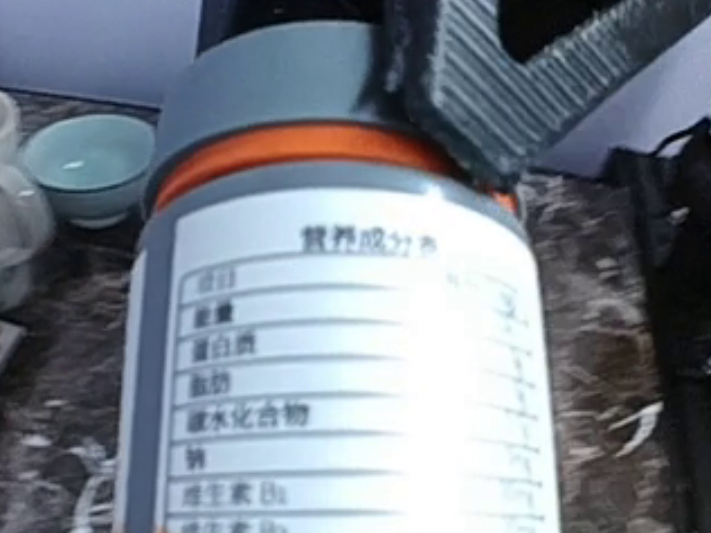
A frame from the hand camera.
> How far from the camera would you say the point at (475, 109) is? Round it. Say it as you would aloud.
Eight centimetres.
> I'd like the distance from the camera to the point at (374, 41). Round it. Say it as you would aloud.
Eight centimetres.
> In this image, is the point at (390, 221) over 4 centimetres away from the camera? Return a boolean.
True
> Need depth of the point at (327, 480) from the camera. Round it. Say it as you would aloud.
Six centimetres.
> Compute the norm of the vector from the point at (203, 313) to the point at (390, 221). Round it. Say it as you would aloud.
Two centimetres.
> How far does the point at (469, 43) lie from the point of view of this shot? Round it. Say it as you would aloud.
Eight centimetres.
